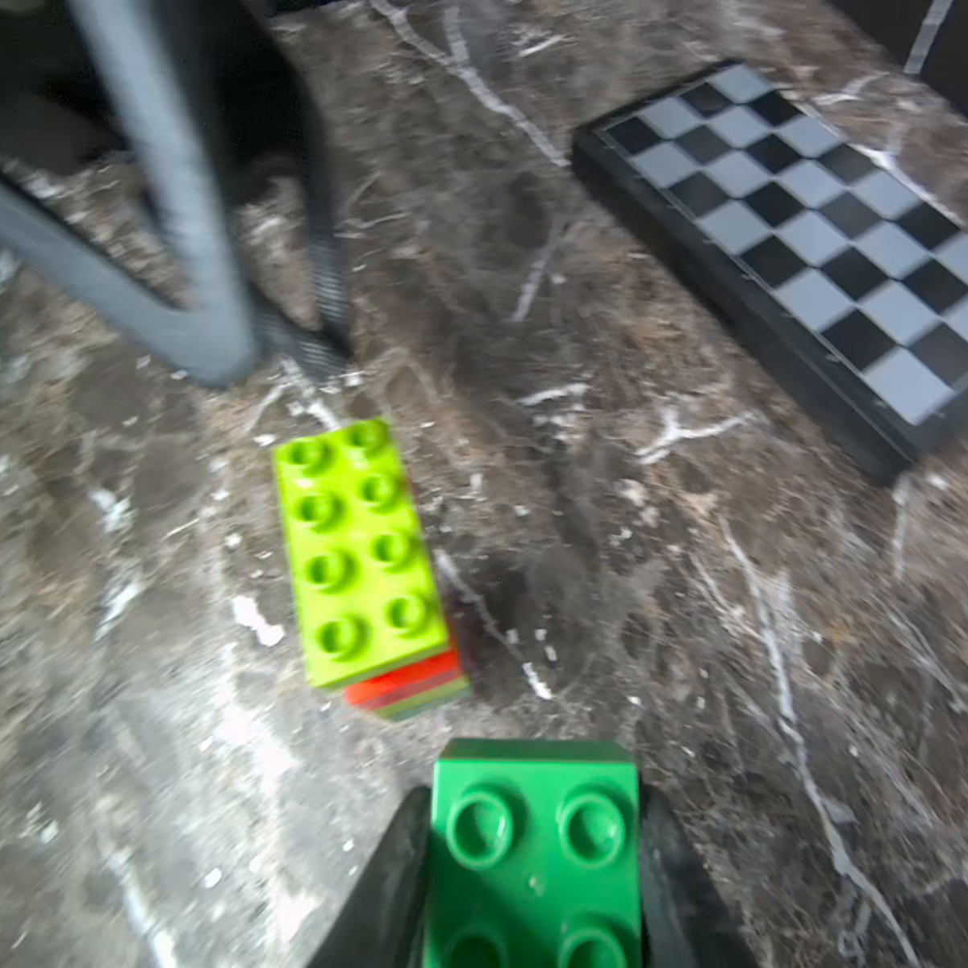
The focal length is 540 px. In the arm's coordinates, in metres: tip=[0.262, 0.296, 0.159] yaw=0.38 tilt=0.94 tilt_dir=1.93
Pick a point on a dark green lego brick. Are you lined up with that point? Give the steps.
Dark green lego brick: at (536, 838)
Spot straight below the gripper: (530, 808)
Offset right in the picture ≈ 0.000 m
Offset up in the picture ≈ -0.003 m
Picture right, in the arm's axes = (cos(yaw), sin(yaw)) = (cos(0.38), sin(0.38)) = (0.929, 0.371)
Picture up, in the arm's axes = (-sin(yaw), cos(yaw)) = (-0.371, 0.929)
Move = offset right * picture right + offset up * picture up = 0.000 * (0.929, 0.371) + (-0.003) * (-0.371, 0.929) = (0.001, -0.003) m
Target = tip + move = (0.262, 0.296) + (0.001, -0.003) = (0.263, 0.293) m
Distance to move = sqrt(0.001^2 + (-0.003)^2) = 0.003 m
Lined up (within 0.02 m)? 0.003 < 0.02, so yes
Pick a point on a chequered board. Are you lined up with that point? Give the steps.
Chequered board: at (832, 252)
Spot straight below the gripper: (530, 808)
Offset right in the picture ≈ 0.174 m
Offset up in the picture ≈ 0.263 m
Picture right, in the arm's axes = (cos(yaw), sin(yaw)) = (cos(0.38), sin(0.38)) = (0.929, 0.371)
Picture up, in the arm's axes = (-sin(yaw), cos(yaw)) = (-0.371, 0.929)
Move = offset right * picture right + offset up * picture up = 0.174 * (0.929, 0.371) + 0.263 * (-0.371, 0.929) = (0.064, 0.309) m
Target = tip + move = (0.262, 0.296) + (0.064, 0.309) = (0.326, 0.605) m
Distance to move = sqrt(0.064^2 + 0.309^2) = 0.316 m
Lined up (within 0.02 m)? 0.316 >= 0.02, so no
